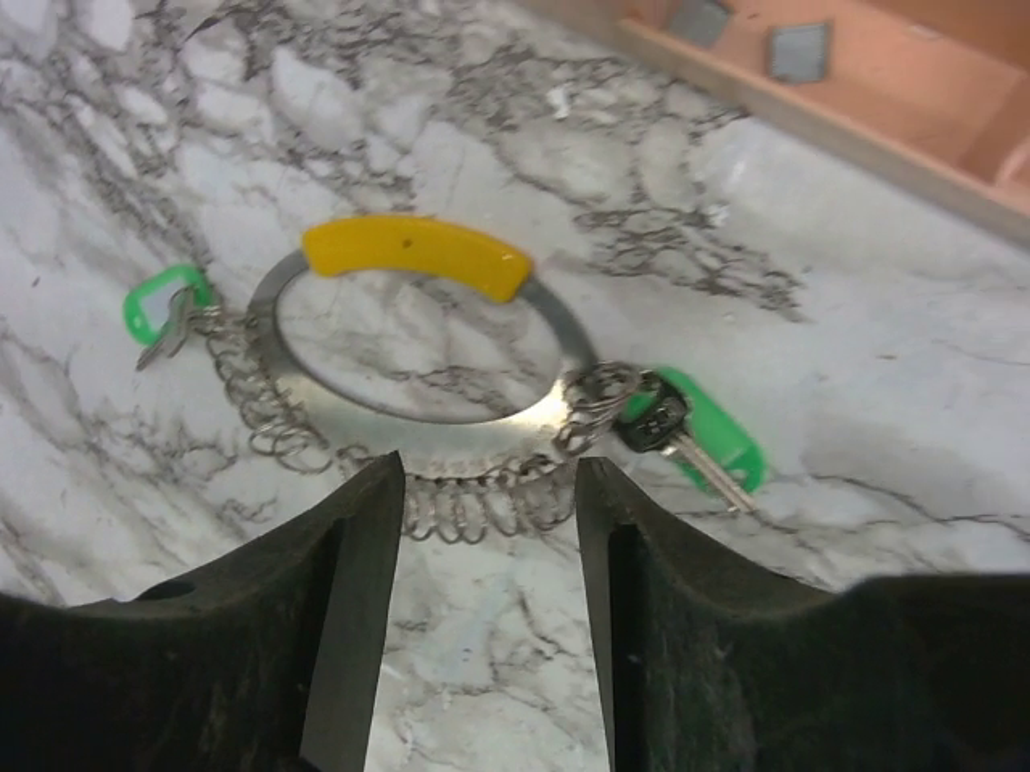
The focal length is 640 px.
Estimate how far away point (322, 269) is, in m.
0.217
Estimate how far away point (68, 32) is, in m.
0.232
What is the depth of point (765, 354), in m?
0.180
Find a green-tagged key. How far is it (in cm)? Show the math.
Position in the image: (670, 417)
Edge pixels: (633, 397), (764, 473)
Apparent size = sqrt((764 - 633)**2 + (473 - 397)**2) = 151 px
Real size ~ 4.5 cm
Distance = focal length * real size / apparent size = 640 * 4.5 / 151 = 19.1 cm
